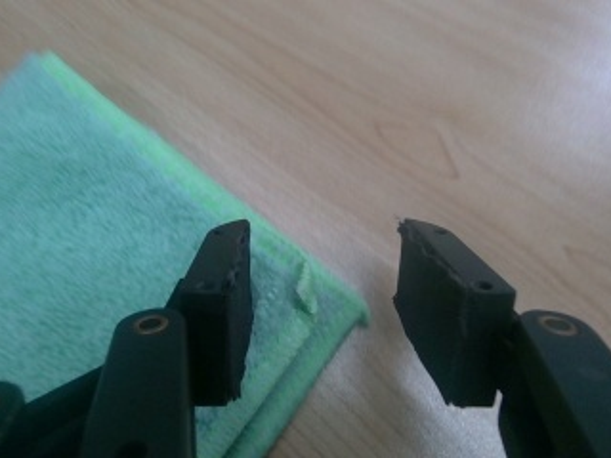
Can you tell how far the towel at pixel column 29, row 249 is from the camera? (in inches) 3.8 inches
Can you tell how far the spot at pixel column 46, row 245 is from the camera? (in inches) 3.9 inches
Can you tell how far the spot at pixel column 157, row 142 is from the camera? (in inches) 5.3 inches
Can you tell how far the spot at pixel column 98, row 260 is from the camera? (in inches) 3.9 inches
Can you tell how far the spot at pixel column 359, row 283 is from the camera? (in inches) 4.8 inches
Can you tell how far the spot at pixel column 443, row 193 is from the camera? (in inches) 5.3 inches
I want to know how far the spot at pixel column 589, row 153 is from the camera. (in inches) 5.6 inches
